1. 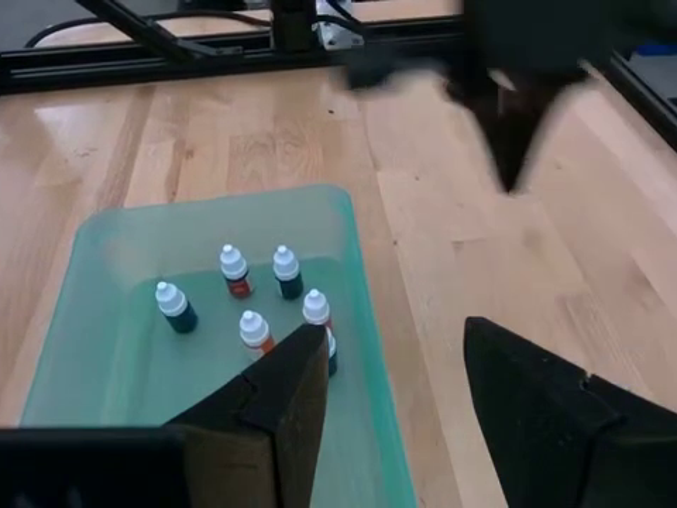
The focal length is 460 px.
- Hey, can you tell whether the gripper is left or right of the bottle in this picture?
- Right
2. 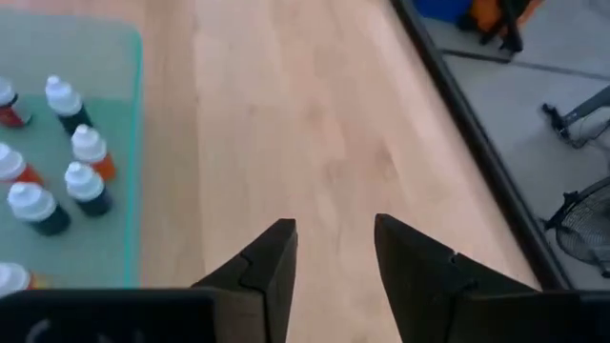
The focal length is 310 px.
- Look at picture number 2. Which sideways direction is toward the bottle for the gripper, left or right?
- Left
